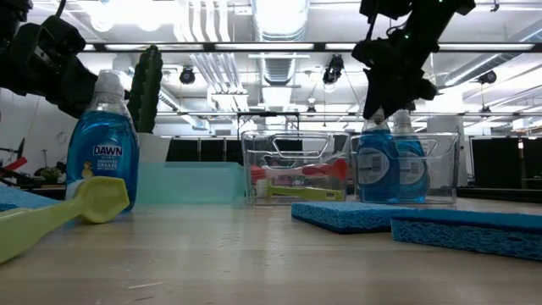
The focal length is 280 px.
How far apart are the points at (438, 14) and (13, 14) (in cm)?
58.7
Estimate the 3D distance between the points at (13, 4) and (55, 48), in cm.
7.3
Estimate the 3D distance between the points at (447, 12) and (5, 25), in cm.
60.8
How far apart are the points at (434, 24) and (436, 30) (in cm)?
0.9
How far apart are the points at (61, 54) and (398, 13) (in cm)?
51.1
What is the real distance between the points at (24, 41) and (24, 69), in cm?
3.3
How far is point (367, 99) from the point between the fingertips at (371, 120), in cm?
4.1
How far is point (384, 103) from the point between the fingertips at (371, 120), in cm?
4.1
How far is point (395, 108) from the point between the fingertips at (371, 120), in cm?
4.3
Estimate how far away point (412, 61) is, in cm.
41.0
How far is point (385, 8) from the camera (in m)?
0.427
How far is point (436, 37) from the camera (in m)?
0.412
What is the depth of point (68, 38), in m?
0.387
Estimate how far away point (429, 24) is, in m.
0.403
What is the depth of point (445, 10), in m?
0.398
